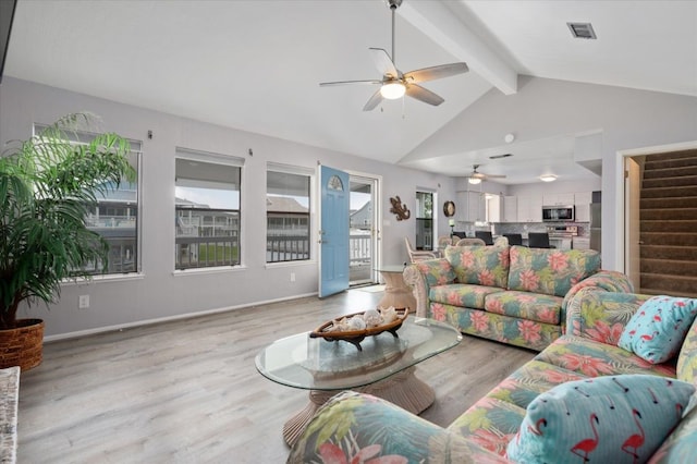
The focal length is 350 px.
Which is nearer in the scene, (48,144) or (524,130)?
(48,144)

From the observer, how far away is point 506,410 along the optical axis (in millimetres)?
1330

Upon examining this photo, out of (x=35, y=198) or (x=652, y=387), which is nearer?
(x=652, y=387)

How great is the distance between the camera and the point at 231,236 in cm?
479

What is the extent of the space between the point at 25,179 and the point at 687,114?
6448mm

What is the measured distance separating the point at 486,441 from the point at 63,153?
141 inches

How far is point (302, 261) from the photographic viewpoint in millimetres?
5523

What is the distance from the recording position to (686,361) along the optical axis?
1435 millimetres

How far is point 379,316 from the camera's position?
212cm

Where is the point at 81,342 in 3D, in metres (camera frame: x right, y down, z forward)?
(-2.57, 1.06, 3.32)

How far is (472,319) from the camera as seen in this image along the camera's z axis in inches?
135

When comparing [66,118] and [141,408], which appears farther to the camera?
[66,118]

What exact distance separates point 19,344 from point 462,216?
8.33 metres

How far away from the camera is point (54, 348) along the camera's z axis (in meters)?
3.18

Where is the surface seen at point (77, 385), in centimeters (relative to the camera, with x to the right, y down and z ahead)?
(-193, 109, 246)

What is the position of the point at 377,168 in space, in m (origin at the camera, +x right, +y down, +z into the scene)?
(0.56, -1.23, 6.68)

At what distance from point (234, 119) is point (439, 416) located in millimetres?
4054

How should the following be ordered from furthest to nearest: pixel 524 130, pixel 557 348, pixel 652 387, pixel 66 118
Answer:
pixel 524 130
pixel 66 118
pixel 557 348
pixel 652 387

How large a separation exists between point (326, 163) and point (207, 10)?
3.05 m

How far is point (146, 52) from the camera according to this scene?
3.23 meters

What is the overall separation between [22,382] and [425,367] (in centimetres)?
295

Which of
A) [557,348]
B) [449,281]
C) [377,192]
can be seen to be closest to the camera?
[557,348]

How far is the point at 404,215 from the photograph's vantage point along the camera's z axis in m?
7.22
